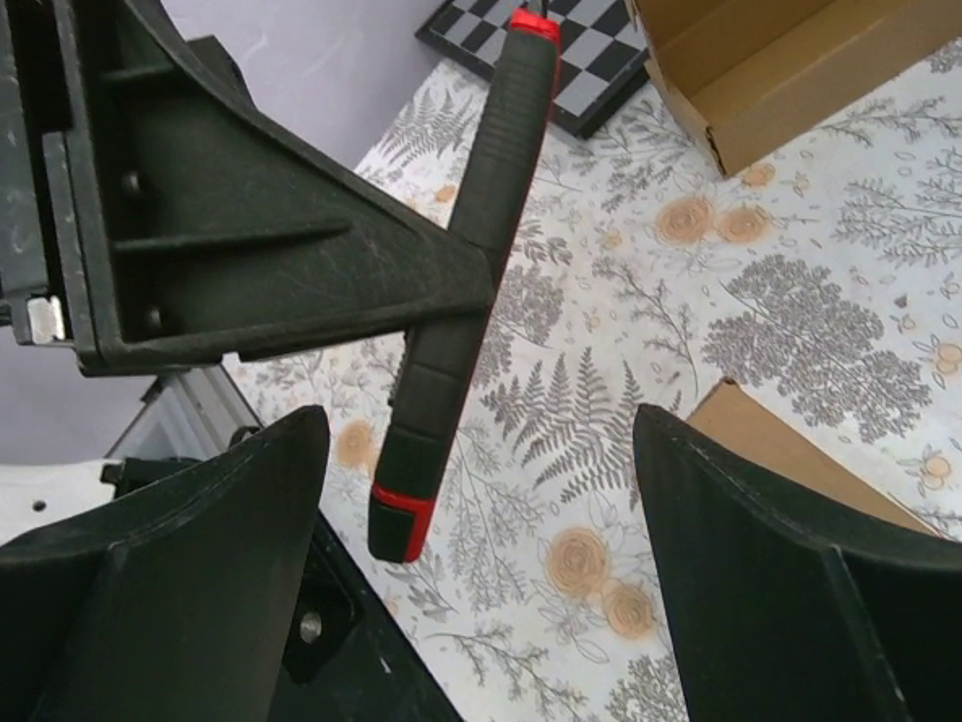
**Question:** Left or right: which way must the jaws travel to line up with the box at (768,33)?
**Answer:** right

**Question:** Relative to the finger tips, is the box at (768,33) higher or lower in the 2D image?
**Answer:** higher

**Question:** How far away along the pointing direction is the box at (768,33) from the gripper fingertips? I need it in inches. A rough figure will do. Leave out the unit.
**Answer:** 15

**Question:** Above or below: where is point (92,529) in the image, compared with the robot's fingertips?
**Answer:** below

